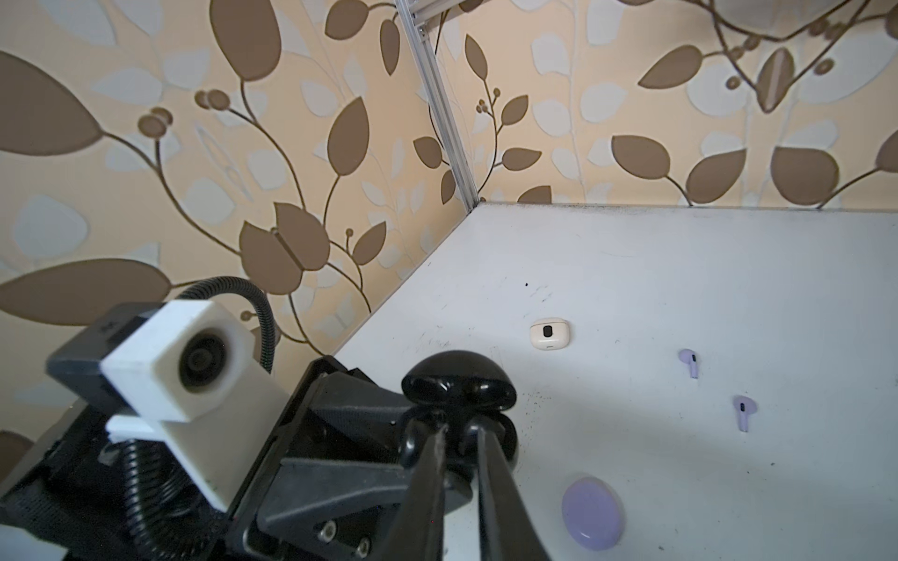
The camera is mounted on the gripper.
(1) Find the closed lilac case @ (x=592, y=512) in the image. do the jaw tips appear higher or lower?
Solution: higher
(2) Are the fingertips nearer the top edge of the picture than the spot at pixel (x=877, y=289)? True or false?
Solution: false
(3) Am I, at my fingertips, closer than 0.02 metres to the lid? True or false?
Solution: false
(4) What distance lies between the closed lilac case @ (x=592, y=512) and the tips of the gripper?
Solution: 0.265 metres
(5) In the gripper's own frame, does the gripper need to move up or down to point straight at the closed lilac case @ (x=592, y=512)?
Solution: down
